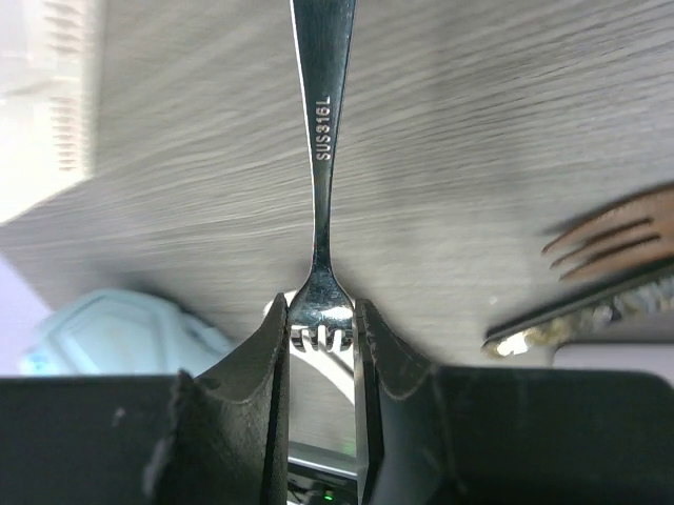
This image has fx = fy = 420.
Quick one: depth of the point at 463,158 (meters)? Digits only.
0.153
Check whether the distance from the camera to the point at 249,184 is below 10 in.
Yes.
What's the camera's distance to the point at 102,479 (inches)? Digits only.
1.2
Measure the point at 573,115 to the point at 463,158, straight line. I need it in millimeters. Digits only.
37
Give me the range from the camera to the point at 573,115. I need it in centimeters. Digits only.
13.0
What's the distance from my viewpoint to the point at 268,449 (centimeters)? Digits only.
8.0
